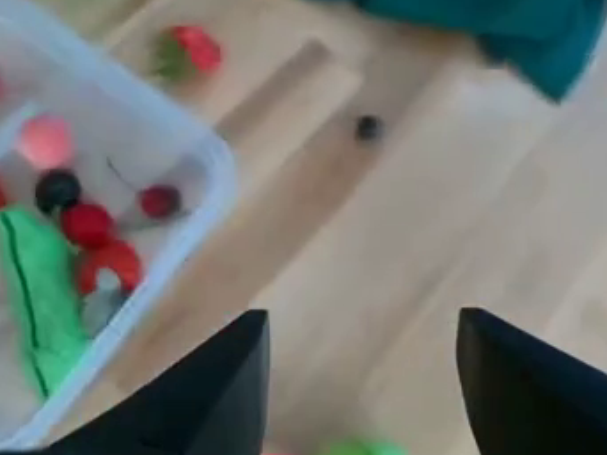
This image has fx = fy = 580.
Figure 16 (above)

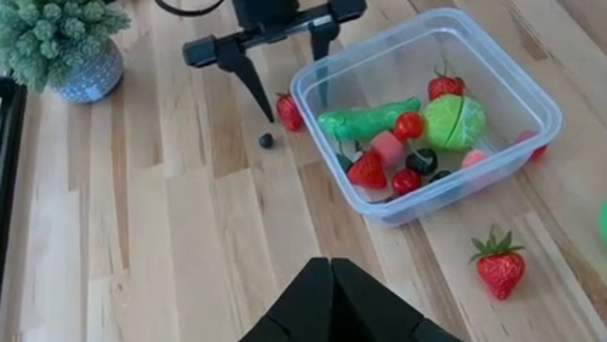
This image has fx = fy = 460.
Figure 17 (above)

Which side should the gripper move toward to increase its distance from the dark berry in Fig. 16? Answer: right
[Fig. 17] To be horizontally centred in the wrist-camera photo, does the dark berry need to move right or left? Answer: left
